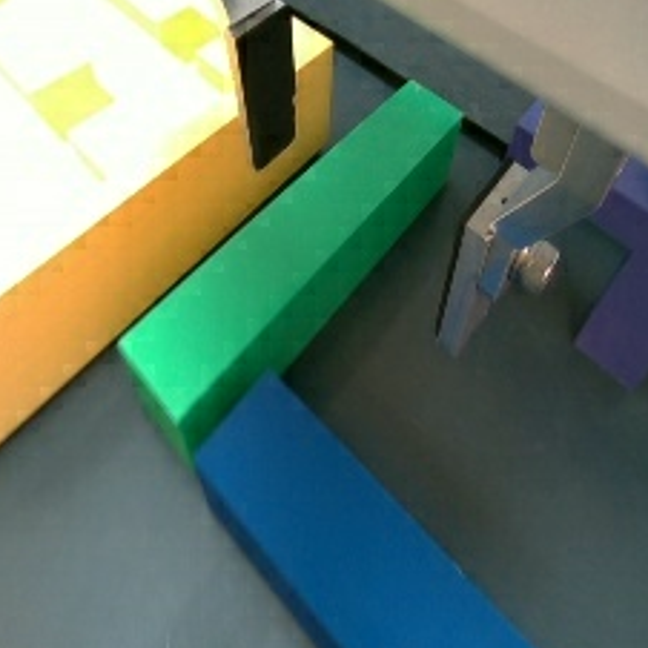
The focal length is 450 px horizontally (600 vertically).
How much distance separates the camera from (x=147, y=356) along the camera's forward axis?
0.168 m

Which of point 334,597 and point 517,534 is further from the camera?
point 517,534

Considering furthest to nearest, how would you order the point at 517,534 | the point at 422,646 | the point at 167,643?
the point at 517,534
the point at 167,643
the point at 422,646

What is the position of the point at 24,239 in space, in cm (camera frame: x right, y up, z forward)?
(-11.4, 2.4, 17.1)

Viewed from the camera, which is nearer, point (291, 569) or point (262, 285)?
point (291, 569)

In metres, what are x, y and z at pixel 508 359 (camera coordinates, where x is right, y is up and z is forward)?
(0.092, -0.013, 0.221)

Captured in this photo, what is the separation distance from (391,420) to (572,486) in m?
0.081

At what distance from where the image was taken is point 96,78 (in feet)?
0.741

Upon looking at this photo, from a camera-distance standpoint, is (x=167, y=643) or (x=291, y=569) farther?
(x=167, y=643)

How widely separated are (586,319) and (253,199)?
0.587 feet

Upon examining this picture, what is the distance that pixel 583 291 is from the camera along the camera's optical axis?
245 mm

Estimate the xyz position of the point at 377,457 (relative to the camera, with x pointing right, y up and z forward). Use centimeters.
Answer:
(2.3, -4.3, 19.4)

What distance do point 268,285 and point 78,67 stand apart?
136 mm

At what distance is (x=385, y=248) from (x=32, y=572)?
0.190m

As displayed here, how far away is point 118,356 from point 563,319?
22.5cm

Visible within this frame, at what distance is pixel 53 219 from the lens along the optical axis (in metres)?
0.175

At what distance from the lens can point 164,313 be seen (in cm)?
17.8

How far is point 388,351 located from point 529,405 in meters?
0.069

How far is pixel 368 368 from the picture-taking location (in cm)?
21.4

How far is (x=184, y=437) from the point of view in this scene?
0.543 feet

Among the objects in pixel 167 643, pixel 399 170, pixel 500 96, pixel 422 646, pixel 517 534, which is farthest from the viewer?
pixel 500 96

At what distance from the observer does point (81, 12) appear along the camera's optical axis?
0.261 metres

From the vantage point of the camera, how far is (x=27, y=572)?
0.546ft
